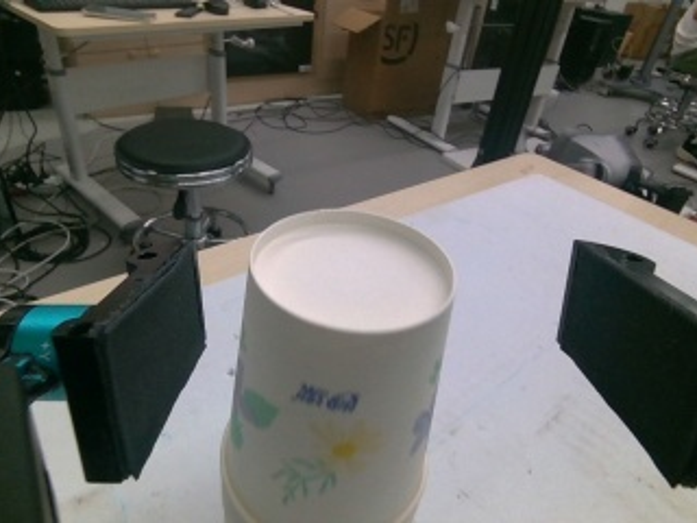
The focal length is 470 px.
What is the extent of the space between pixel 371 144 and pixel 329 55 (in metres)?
0.782

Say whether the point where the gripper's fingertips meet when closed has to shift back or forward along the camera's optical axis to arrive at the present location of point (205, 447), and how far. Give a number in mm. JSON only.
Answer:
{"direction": "forward", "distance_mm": 158}

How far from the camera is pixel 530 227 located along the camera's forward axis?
52.8 centimetres

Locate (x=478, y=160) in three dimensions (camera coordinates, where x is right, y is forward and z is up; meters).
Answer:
(0.409, 1.502, 0.321)

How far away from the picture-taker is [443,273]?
12.2 cm

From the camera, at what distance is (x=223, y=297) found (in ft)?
1.243

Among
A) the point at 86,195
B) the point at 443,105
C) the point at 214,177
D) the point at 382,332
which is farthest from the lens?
the point at 443,105

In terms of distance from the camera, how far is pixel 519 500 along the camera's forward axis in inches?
10.54

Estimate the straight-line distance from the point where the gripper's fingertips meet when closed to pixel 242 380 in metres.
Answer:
0.045

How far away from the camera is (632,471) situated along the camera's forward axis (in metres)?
0.291

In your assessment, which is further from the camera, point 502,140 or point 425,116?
point 425,116

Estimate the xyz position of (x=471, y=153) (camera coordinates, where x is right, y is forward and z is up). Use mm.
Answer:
(598, 2311, 525)

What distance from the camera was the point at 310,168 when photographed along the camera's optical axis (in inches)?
81.23

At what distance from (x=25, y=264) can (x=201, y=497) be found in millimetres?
1384

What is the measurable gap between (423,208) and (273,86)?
2.386 meters

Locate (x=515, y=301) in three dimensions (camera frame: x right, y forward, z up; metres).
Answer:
(0.145, 0.416, -0.035)

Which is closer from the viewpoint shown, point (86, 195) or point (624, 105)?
point (86, 195)

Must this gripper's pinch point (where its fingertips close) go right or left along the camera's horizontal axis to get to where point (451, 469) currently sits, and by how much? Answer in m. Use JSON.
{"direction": "right", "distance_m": 0.053}

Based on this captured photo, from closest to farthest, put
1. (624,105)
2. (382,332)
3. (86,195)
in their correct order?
(382,332)
(86,195)
(624,105)

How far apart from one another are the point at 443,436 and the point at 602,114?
354.6 cm

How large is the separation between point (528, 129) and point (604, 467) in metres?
2.637

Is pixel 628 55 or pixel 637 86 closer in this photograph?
pixel 637 86

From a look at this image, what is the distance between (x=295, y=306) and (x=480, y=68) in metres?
2.402

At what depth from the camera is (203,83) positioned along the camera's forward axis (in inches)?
72.16

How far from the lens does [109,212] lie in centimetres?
147.3

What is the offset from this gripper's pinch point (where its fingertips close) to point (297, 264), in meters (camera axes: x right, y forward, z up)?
(-0.021, 0.006, 0.007)

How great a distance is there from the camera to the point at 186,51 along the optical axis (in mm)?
1736
